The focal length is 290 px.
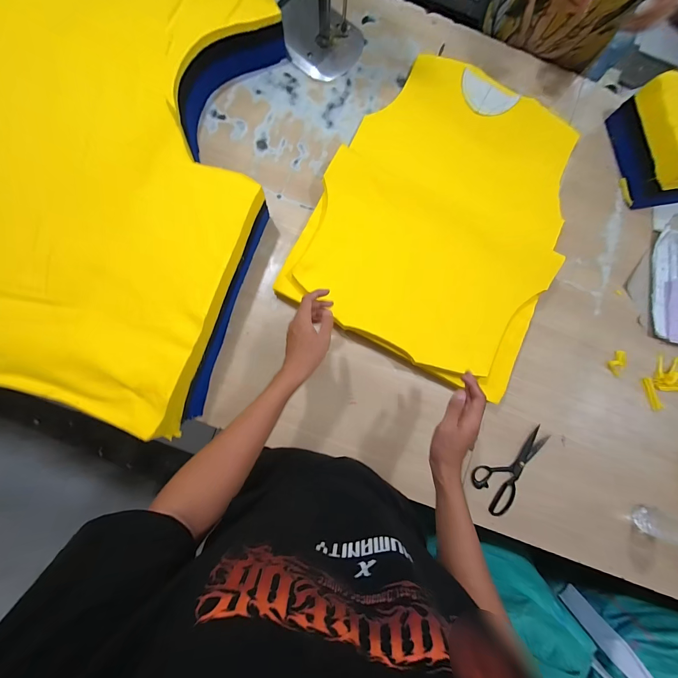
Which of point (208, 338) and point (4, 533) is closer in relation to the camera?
point (208, 338)

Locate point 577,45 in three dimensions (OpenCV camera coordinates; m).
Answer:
(0.603, -0.741, 0.744)

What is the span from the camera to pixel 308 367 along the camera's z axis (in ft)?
1.57

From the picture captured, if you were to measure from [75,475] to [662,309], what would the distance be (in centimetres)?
195.6

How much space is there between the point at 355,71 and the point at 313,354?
753 millimetres

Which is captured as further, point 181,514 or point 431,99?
point 431,99

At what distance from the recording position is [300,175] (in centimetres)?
70.7

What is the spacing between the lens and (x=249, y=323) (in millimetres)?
659

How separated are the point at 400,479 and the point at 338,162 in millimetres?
698

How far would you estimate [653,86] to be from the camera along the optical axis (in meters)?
0.68

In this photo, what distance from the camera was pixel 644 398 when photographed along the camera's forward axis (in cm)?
69.3

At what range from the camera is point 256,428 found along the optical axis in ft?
1.38

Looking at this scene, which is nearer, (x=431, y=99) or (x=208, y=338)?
(x=208, y=338)

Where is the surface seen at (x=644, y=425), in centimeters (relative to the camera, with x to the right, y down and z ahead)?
(70.3, 19.9, 67.7)

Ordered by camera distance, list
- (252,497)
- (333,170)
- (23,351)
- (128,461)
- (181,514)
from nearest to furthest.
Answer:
1. (181,514)
2. (252,497)
3. (23,351)
4. (333,170)
5. (128,461)

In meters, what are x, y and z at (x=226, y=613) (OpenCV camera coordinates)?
(-0.080, 0.195, 0.209)

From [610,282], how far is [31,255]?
1224mm

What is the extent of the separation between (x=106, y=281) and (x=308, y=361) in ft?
1.23

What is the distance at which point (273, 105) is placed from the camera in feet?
2.35

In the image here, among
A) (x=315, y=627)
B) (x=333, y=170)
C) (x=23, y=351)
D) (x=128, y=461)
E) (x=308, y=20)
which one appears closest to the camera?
(x=315, y=627)

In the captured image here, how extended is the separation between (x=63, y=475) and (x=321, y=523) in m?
1.30

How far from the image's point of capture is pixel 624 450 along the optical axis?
673 mm

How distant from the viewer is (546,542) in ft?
2.05
